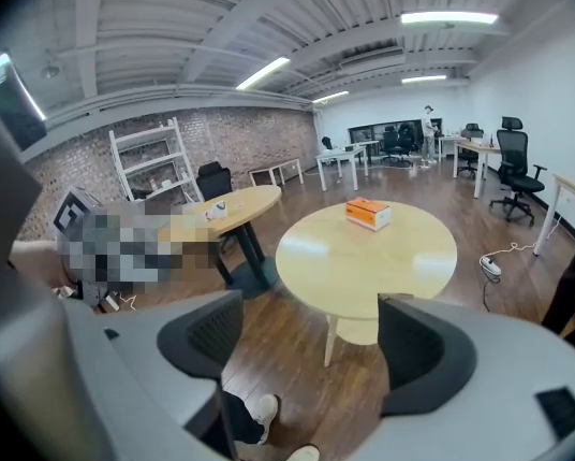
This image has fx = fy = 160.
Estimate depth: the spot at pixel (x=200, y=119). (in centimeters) The spot at pixel (x=200, y=119) sits about 275.1 centimeters away.
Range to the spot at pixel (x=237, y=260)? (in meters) I'd say 1.870 meters.
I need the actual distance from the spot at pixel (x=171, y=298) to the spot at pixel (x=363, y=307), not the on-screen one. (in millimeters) Around 1971 millimeters.
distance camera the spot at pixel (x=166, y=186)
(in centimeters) It's about 213.4 centimeters away.
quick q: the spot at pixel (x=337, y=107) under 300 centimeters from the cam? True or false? False.
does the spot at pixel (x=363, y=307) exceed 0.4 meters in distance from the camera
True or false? False.
